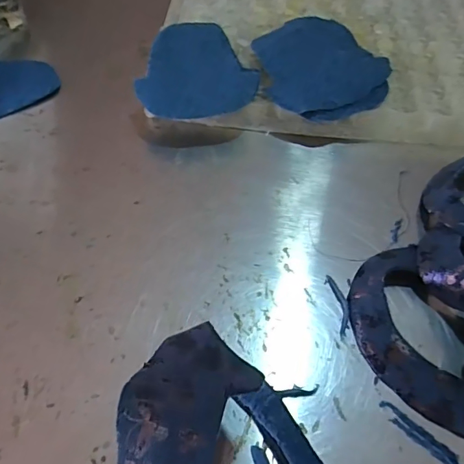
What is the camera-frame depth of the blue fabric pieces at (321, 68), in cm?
50.6
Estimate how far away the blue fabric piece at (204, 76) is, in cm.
49.6
